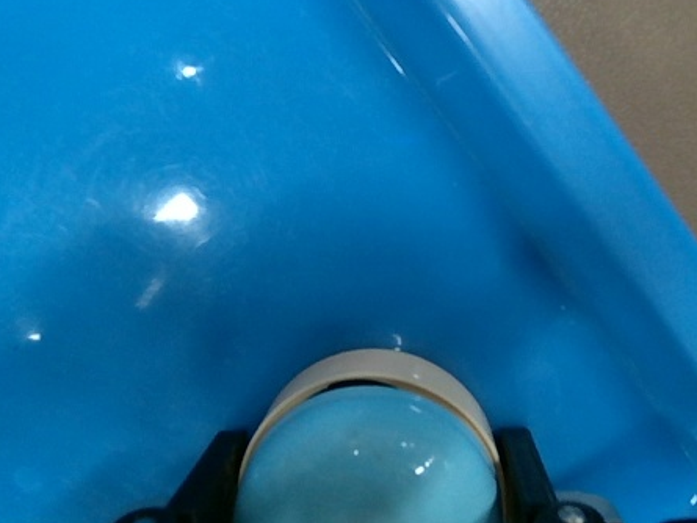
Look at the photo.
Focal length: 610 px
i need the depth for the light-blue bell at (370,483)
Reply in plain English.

The estimated depth of the light-blue bell at (370,483) from the camera is 11.9 centimetres.

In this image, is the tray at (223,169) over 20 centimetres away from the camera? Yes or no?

No

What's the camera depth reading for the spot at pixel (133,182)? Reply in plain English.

The distance between the camera and the spot at pixel (133,182) comes out to 14.6 centimetres.

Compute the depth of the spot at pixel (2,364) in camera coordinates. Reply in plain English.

From the viewpoint of this photo, the spot at pixel (2,364) is 16.2 centimetres away.

